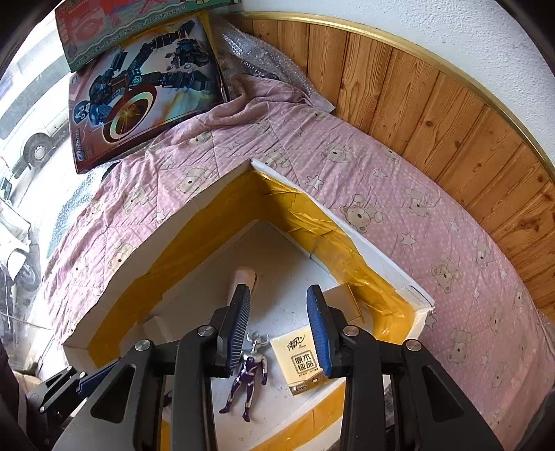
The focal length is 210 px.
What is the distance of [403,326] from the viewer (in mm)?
165

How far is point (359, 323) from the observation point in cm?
20.2

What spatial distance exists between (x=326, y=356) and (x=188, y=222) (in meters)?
0.177

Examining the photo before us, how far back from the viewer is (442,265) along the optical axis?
27.1 centimetres

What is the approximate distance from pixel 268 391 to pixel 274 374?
25 mm

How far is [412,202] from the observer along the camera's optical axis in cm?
32.2

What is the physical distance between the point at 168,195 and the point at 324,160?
0.281 m

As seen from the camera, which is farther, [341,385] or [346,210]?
[346,210]

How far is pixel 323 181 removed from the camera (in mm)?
337

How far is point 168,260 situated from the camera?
206 millimetres

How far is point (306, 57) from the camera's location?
35.3 cm

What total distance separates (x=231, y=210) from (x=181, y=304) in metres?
0.143

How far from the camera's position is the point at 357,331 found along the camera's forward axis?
73 millimetres

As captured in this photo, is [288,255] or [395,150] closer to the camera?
[288,255]

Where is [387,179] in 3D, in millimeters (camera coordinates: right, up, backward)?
(201, 101, -342)

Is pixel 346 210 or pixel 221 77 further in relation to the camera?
pixel 221 77

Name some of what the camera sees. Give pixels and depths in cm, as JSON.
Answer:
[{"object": "tissue pack", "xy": [299, 361], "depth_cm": 20.4}]

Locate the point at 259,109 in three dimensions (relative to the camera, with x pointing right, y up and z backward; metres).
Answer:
(-0.039, 0.274, -0.407)
